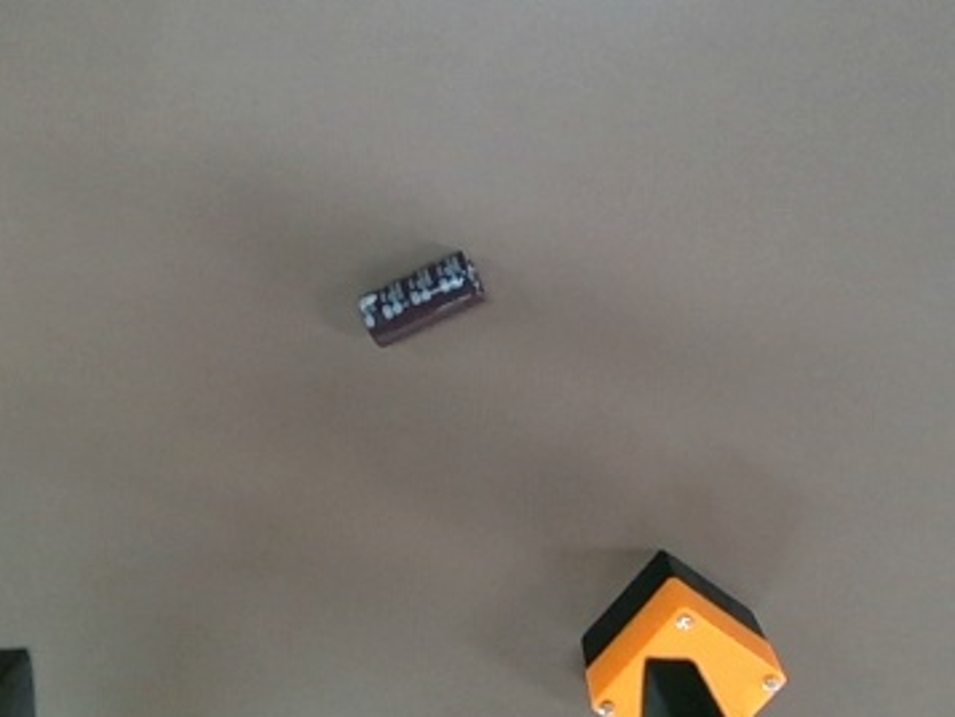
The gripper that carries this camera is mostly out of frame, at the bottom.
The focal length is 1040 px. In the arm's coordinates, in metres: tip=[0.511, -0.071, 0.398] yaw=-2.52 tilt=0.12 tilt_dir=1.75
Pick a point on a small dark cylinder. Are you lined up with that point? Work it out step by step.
Small dark cylinder: pixel (423, 298)
Spot straight below the gripper: (429, 248)
Error right in the picture ≈ -0.002 m
Error up in the picture ≈ -0.022 m
Picture right, in the arm's axes = (cos(yaw), sin(yaw)) = (cos(-2.52), sin(-2.52)) = (-0.813, -0.582)
Picture up, in the arm's axes = (-sin(yaw), cos(yaw)) = (0.582, -0.813)
Move = error right × picture right + error up × picture up = -0.002 × (-0.813, -0.582) + (-0.022) × (0.582, -0.813) = (-0.011, 0.019) m
Goal = tip + move = (0.511, -0.071) + (-0.011, 0.019) = (0.500, -0.052) m
Distance to move = √((-0.011)² + 0.019²) = 0.022 m
Lined up (within 0.02 m)? 0.022 ≥ 0.02, so no
